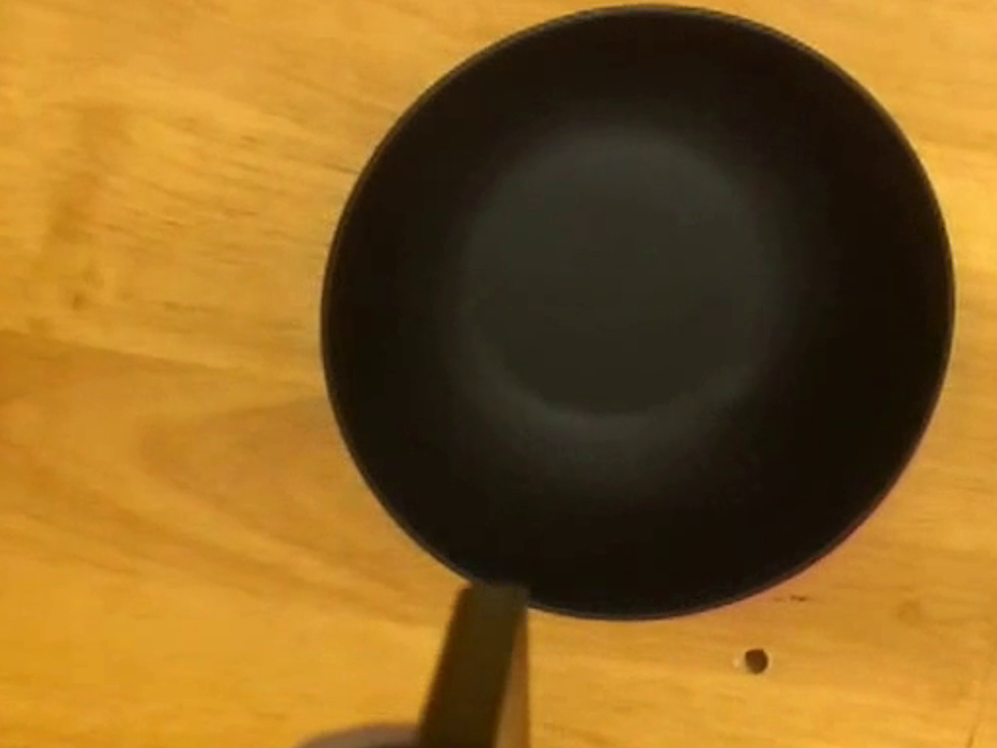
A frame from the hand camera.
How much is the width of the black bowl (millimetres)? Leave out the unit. 174
